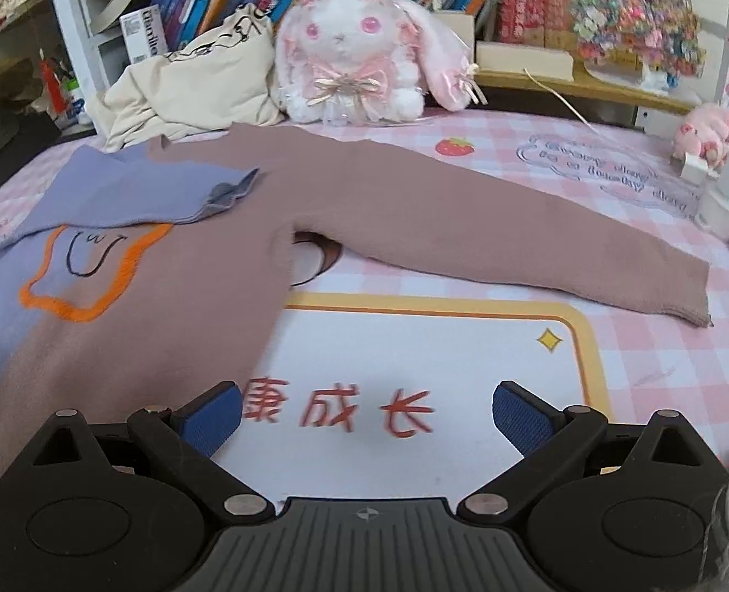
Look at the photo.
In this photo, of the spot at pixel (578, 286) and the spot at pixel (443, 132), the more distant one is the spot at pixel (443, 132).
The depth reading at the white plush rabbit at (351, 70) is 383 mm.
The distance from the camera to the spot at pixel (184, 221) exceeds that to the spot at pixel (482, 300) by 65 mm.
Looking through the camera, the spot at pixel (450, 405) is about 196 mm away.
